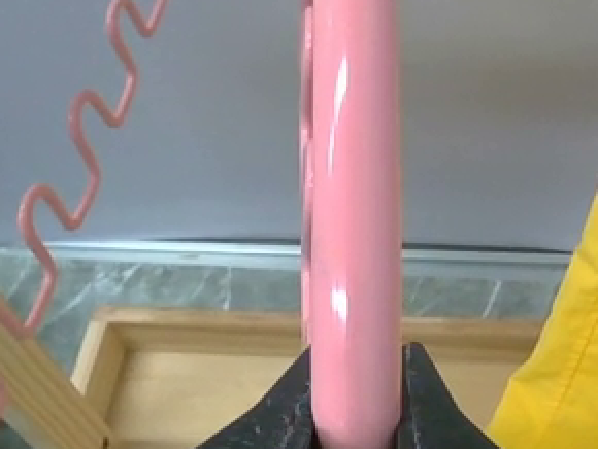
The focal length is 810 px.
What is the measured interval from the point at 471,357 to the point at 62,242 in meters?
0.400

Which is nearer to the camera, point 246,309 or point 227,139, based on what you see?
point 227,139

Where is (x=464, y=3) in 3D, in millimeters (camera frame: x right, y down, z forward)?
(108, -143, 519)

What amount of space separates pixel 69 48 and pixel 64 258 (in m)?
0.247

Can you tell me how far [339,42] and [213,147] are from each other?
56.7cm

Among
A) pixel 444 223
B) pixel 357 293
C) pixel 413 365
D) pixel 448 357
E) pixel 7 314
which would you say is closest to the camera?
pixel 357 293

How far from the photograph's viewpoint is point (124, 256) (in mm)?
769

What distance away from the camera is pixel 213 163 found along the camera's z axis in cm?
68.7

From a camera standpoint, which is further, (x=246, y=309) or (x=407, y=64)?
(x=246, y=309)

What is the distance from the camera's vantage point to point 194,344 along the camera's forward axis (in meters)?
0.673

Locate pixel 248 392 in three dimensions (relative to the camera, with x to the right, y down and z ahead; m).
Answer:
(-0.039, 0.135, 0.655)

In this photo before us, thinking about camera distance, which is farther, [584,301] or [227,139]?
[227,139]

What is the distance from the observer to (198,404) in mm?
655

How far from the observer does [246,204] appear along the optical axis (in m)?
0.731

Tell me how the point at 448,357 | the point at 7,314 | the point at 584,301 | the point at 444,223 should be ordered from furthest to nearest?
the point at 444,223 → the point at 448,357 → the point at 584,301 → the point at 7,314

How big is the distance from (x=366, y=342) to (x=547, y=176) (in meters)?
0.582

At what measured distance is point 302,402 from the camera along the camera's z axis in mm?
107

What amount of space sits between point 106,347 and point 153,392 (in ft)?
0.173

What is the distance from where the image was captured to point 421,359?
0.129 metres

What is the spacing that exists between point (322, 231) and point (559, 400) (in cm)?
48.8

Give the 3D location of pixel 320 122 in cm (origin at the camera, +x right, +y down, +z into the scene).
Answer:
(0.3, -1.3, 10.7)

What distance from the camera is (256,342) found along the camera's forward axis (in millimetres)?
661

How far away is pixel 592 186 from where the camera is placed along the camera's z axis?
0.648 meters
